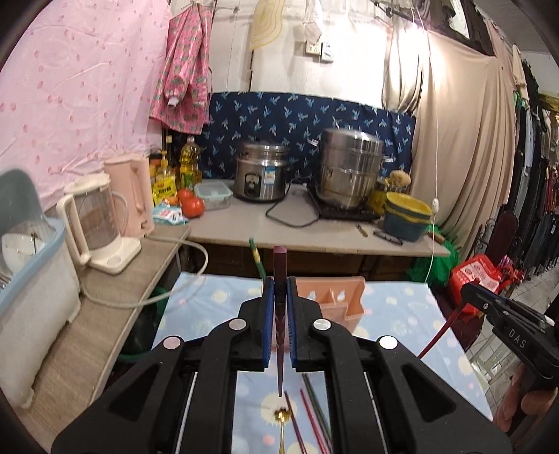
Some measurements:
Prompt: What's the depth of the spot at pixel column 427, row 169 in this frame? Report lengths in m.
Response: approx. 0.973 m

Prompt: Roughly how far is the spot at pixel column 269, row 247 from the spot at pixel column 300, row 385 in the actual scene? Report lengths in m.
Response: approx. 0.437 m

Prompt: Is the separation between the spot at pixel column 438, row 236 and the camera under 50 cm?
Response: no

